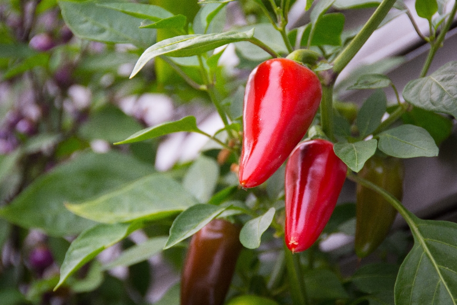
The estimated distance from the red chili pepper at pixel 275,116 to the unripe green pepper at pixel 376,204 is 9 cm.
In this image, the depth of the unripe green pepper at pixel 376,204 is roughly 30 cm.
In this image, the depth of the red chili pepper at pixel 275,116 is roughly 23 cm.
From the lens, the plant stem at pixel 387,198 is about 27 cm away.
In this image, the depth of the green leaf at pixel 137,201 is roughly 33 cm.
The spot at pixel 314,180 appears at a camera distance of 25 cm.
The distance from the camera to the spot at pixel 264,91 is 24 cm.
